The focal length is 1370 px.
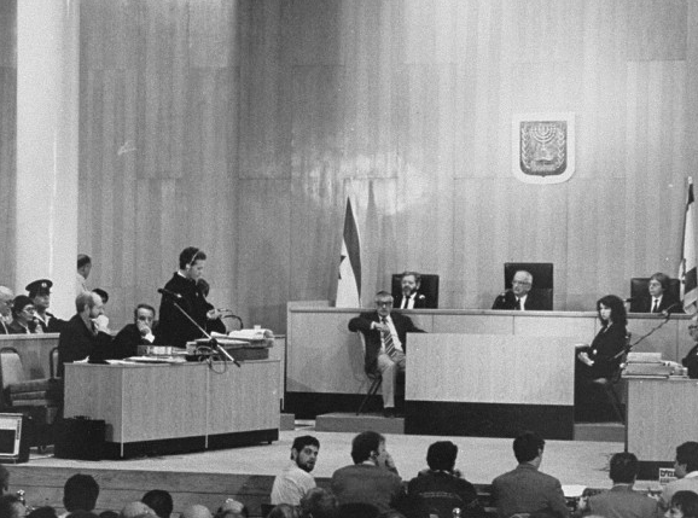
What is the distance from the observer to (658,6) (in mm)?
13681

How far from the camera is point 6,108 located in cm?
1403

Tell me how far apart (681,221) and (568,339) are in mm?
3593

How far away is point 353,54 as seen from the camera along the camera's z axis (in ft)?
47.0

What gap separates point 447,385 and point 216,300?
4.46 m

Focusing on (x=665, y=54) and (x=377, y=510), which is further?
(x=665, y=54)

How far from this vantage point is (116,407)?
8.67 metres

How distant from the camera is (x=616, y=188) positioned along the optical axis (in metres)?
13.7

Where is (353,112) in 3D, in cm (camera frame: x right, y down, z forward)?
(4, -152, 1433)

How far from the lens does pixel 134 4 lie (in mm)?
14557

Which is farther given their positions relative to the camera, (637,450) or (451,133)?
(451,133)

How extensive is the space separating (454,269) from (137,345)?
5379 mm

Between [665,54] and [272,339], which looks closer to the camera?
[272,339]

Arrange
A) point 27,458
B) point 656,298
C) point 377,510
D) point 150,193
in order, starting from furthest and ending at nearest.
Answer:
1. point 150,193
2. point 656,298
3. point 27,458
4. point 377,510

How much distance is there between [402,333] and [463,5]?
3836 mm

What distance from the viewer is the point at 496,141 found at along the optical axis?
45.9 feet

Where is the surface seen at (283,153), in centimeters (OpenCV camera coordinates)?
(-69, -110, 1447)

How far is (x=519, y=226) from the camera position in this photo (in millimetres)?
13862

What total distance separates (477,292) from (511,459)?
4837mm

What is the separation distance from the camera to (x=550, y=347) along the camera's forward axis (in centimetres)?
1027

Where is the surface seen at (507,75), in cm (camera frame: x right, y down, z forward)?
(161, -186, 1399)

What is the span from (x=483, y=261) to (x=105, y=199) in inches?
158

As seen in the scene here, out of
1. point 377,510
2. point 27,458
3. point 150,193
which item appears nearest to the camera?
point 377,510
